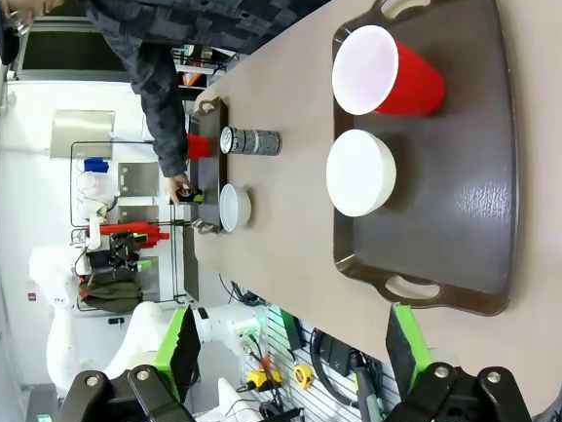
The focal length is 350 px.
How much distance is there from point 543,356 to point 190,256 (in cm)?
452.3

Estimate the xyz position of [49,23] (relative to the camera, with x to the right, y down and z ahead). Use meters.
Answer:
(-3.178, -2.568, 3.616)

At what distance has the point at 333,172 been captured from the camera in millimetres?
480

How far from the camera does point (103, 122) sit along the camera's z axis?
13.459ft

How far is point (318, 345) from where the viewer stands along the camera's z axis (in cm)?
83.5

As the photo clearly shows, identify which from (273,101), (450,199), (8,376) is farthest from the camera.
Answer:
(8,376)

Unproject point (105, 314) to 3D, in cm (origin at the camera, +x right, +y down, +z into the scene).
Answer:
(-224.9, 131.0, 401.8)

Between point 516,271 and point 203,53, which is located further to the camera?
point 203,53

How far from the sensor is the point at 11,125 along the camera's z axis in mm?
3450

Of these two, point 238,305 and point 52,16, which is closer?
point 238,305

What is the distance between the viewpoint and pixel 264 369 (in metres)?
1.038

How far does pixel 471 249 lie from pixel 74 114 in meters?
4.739

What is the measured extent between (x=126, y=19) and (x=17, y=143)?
4.176 m

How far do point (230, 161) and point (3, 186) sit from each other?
13.591ft

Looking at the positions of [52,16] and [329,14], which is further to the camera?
[52,16]

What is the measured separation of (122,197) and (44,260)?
375.5cm

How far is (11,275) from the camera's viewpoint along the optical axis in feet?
11.424

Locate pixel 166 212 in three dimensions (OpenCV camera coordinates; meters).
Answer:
(-1.516, 0.022, 4.504)

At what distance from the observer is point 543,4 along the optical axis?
0.808 feet

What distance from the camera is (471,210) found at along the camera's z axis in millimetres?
354

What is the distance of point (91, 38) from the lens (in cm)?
396.9

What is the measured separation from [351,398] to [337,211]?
504 mm

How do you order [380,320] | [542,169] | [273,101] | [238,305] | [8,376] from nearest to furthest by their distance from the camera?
[542,169] → [380,320] → [273,101] → [238,305] → [8,376]
